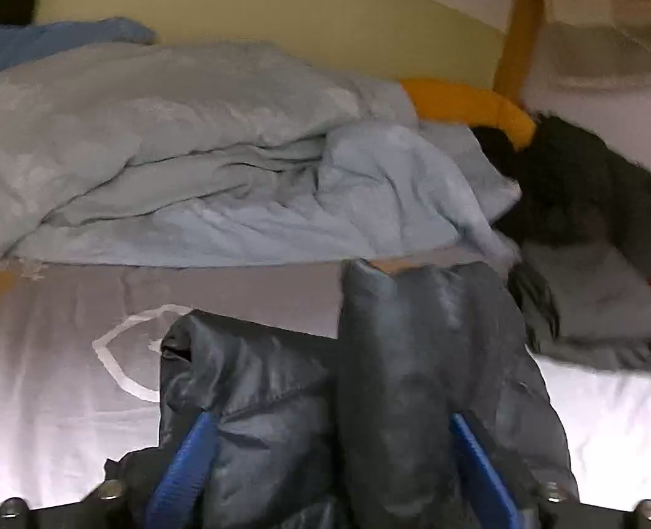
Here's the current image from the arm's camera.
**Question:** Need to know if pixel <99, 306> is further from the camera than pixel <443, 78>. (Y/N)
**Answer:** N.

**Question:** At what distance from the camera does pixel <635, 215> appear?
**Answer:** The estimated depth of pixel <635, 215> from the camera is 620 mm.

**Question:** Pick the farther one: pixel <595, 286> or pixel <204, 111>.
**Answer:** Of pixel <595, 286> and pixel <204, 111>, the camera is farther from pixel <204, 111>.

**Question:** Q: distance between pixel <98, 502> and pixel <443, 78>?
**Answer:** The distance separating pixel <98, 502> and pixel <443, 78> is roughly 1343 mm.

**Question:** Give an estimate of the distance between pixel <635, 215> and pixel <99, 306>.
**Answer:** As the crow flies, pixel <635, 215> to pixel <99, 306> is 975 mm.

